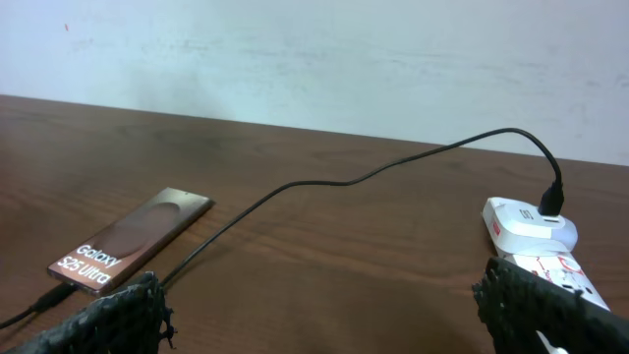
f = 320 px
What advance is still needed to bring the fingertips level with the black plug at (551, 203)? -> Approx. 19.7 centimetres
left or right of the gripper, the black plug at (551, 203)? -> Right
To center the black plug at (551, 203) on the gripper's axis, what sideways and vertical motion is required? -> 23.1 centimetres to the right / 8.0 centimetres down
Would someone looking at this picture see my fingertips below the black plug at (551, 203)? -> Yes
